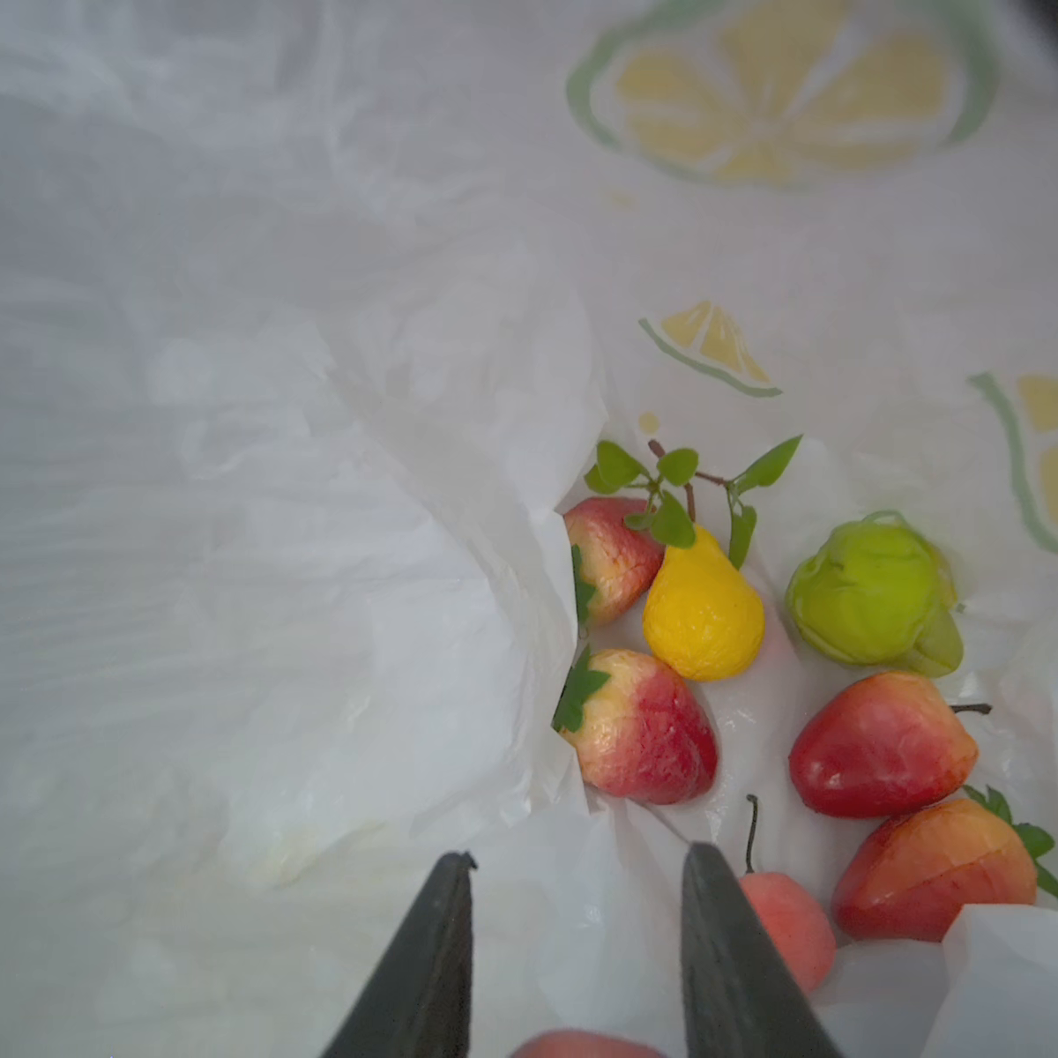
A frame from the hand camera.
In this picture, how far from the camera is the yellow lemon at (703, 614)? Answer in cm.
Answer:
Estimated at 25.6 cm.
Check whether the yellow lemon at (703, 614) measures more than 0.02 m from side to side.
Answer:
Yes
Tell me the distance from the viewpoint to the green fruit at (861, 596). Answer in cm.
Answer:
Close to 25.8 cm.
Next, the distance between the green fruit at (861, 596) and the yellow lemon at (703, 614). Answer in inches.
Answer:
I'd say 2.8 in.
